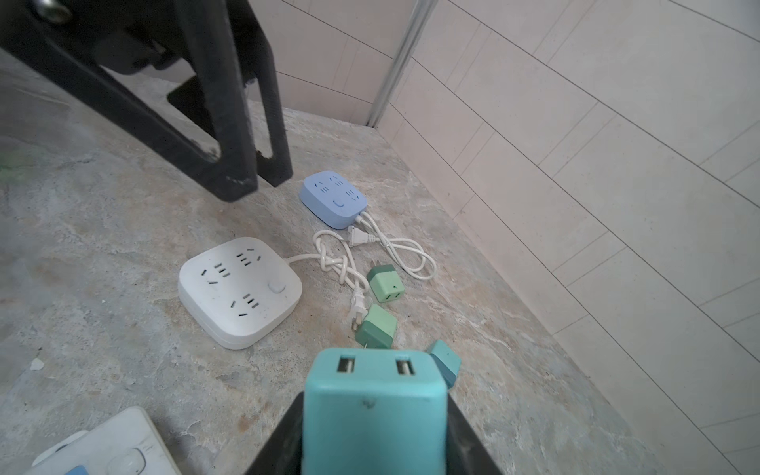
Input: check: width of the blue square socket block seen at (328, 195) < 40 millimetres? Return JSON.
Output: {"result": false}
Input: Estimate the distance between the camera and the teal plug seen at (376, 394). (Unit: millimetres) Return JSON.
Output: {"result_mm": 70}
